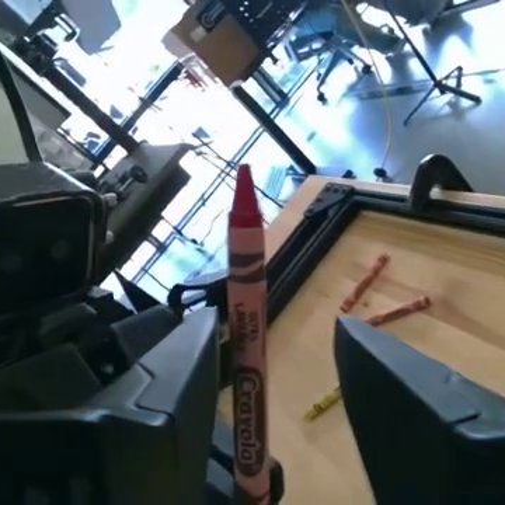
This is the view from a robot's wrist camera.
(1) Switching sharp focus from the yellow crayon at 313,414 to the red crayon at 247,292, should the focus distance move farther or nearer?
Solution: Nearer.
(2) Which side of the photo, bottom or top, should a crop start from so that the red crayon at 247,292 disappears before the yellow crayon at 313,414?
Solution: Top.
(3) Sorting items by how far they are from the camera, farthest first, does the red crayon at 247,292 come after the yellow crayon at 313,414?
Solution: Yes.
